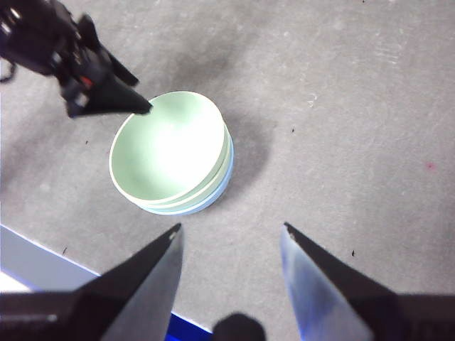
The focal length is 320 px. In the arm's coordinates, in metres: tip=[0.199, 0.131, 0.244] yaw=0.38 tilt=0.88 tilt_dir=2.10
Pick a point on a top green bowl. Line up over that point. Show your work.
Top green bowl: at (166, 149)
Spot straight below the gripper: (270, 299)
Gap right in the image ≈ -0.117 m
Gap up in the image ≈ 0.170 m
Image right, in the arm's axes = (cos(yaw), sin(yaw)) = (cos(0.38), sin(0.38)) = (0.929, 0.371)
Image up, in the arm's axes = (-sin(yaw), cos(yaw)) = (-0.371, 0.929)
Move = gap right * image right + gap up * image up = -0.117 * (0.929, 0.371) + 0.170 * (-0.371, 0.929) = (-0.172, 0.115) m
Goal = tip + move = (0.199, 0.131) + (-0.172, 0.115) = (0.027, 0.246) m
Length of the move = sqrt((-0.172)^2 + 0.115^2) = 0.207 m
Lined up before moving (within 0.02 m)? 0.207 >= 0.02, so no
